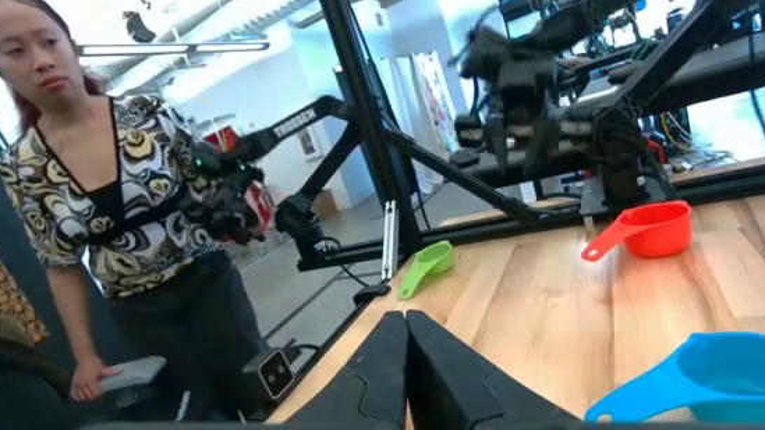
(1) Sideways and up-down adjustment to point the claw at the blue measuring cup?
Solution: right 0.247 m, then down 0.134 m
(2) Would the blue measuring cup remain out ahead of the end effector after it moves 0.1 m forward? Write 1 for yes and 0 for no.
Solution: 1
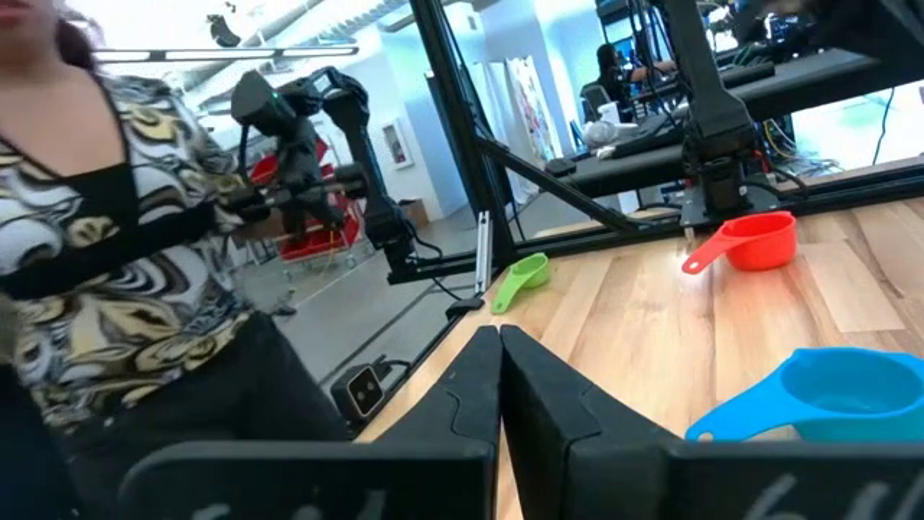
(3) Sideways and up-down adjustment to point the claw at the blue measuring cup?
Solution: right 0.247 m, then down 0.134 m
(4) Would the blue measuring cup remain out ahead of the end effector after it moves 0.33 m forward? Write 1 for yes and 0 for no.
Solution: 0
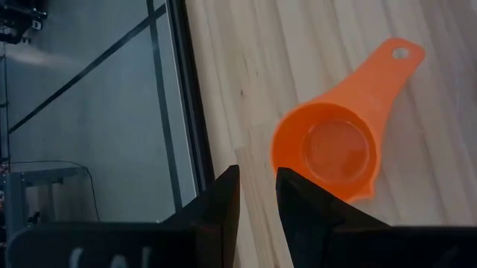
(5) Would the orange cup remain out ahead of the end effector after it moves 0.058 m forward? Write 1 for yes and 0 for no.
Solution: 1
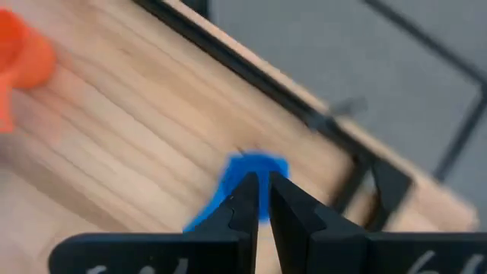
(6) Would the orange cup remain out ahead of the end effector after it moves 0.13 m forward? Write 1 for yes and 0 for no.
Solution: 1
